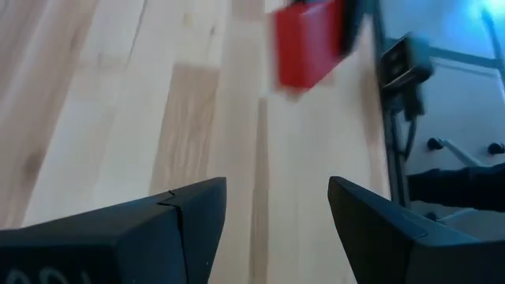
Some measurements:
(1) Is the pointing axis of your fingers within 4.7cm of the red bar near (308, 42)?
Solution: No.
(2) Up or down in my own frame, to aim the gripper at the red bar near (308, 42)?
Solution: up
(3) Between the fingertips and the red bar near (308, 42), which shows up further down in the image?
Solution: The fingertips.
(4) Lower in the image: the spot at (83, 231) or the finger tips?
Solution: The spot at (83, 231).
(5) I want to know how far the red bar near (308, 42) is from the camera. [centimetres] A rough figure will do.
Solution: 10
